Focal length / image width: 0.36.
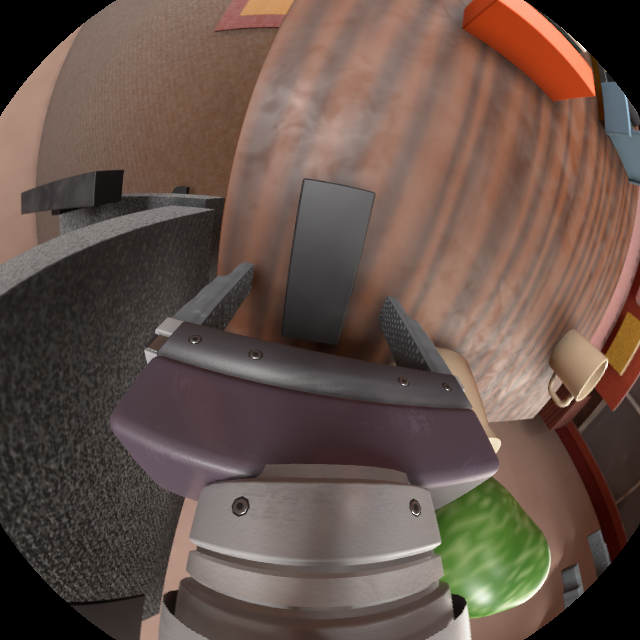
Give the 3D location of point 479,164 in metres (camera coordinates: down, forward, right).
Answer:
(-0.140, 0.137, 0.144)

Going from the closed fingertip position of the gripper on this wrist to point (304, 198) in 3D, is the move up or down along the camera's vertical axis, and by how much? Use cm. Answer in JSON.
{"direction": "up", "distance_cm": 6.6}

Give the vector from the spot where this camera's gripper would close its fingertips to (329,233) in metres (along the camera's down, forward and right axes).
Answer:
(-0.043, -0.020, 0.008)

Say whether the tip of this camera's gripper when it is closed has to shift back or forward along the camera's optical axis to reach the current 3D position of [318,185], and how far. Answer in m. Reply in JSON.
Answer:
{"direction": "back", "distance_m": 0.039}

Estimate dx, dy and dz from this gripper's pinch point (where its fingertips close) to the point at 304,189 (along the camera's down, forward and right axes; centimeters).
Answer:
(-7.2, -3.7, -1.1)

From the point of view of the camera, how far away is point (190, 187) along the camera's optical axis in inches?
31.18

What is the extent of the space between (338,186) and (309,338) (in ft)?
0.44

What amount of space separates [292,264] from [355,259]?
0.164ft

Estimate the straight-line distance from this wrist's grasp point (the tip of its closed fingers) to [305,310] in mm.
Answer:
23

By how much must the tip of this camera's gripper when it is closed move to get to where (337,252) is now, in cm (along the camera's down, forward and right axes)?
(-3.0, -1.2, 1.4)

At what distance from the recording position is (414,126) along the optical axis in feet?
0.42

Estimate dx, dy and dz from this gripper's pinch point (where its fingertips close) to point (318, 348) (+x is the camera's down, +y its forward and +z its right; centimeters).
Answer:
(5.2, 5.3, -0.1)

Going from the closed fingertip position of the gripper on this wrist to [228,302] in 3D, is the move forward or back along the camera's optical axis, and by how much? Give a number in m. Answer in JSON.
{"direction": "back", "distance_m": 0.058}

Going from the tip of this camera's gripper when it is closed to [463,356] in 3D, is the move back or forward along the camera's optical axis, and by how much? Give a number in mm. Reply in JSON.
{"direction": "forward", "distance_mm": 61}

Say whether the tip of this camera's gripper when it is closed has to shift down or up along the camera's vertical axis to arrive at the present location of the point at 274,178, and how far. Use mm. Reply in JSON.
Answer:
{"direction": "up", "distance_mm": 90}

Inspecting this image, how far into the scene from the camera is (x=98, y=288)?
0.12 meters

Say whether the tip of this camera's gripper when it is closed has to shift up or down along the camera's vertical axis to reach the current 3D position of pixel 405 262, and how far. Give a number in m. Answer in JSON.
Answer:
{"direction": "up", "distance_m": 0.029}

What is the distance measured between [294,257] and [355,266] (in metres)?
0.05

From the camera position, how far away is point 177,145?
678mm

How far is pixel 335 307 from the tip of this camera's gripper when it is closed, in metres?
0.02
